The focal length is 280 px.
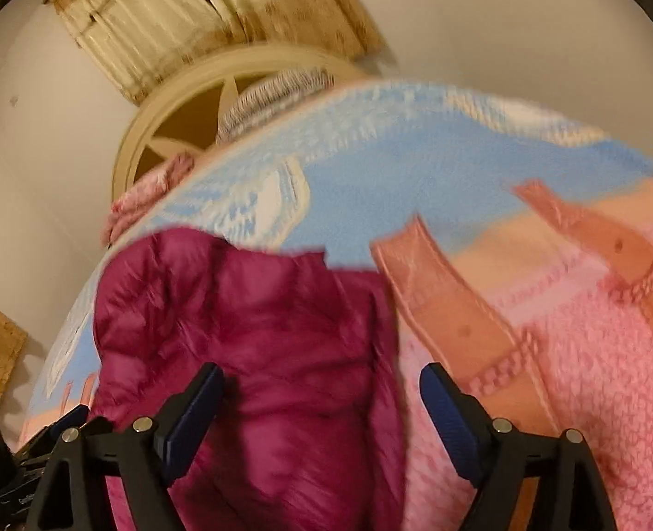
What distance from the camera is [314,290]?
143 mm

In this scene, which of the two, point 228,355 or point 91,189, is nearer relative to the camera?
point 228,355

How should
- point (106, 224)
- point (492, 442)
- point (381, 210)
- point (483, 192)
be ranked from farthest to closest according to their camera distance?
point (106, 224), point (381, 210), point (483, 192), point (492, 442)

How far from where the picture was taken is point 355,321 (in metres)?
0.134

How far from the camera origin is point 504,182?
18.3cm

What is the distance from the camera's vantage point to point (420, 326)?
0.134 meters

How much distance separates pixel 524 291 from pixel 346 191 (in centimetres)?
19.5

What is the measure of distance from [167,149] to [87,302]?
3.708 feet

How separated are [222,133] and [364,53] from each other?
0.849 meters

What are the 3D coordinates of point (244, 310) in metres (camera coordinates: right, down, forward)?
(-0.041, 0.022, 0.138)

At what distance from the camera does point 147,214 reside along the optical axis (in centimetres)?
95.8

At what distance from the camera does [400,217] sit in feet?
0.677

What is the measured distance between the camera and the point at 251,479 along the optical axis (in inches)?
3.24

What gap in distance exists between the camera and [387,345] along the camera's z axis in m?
0.129

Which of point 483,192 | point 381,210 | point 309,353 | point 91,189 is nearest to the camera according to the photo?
point 309,353

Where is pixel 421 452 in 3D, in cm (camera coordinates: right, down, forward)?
(3.8, 7.2, 8.9)

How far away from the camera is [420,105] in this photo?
1.319ft

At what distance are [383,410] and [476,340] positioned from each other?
0.052 m

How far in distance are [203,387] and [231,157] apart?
86.1cm

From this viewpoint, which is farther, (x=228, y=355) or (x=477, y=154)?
(x=477, y=154)

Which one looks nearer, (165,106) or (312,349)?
(312,349)

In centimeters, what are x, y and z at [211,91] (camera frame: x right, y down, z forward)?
(-60.7, -95.1, 123.6)

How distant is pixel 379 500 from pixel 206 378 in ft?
0.268
